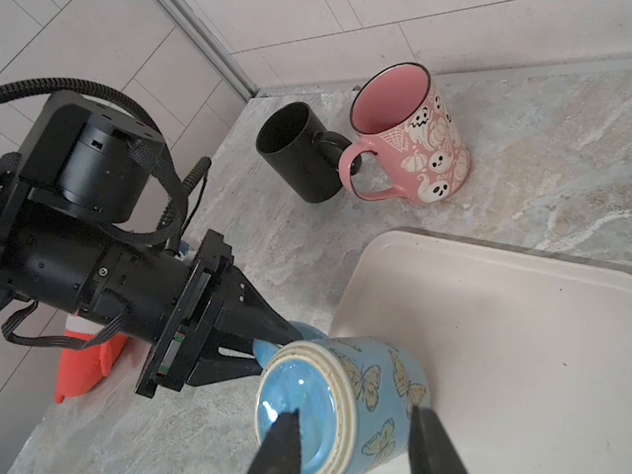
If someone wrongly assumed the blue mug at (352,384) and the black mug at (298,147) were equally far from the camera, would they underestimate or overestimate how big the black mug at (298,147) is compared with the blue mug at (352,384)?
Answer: Underestimate
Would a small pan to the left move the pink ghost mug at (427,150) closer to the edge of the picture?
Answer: Yes
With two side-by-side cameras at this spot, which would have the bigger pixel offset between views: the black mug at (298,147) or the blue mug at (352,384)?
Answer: The blue mug
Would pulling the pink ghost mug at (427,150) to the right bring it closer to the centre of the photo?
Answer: No
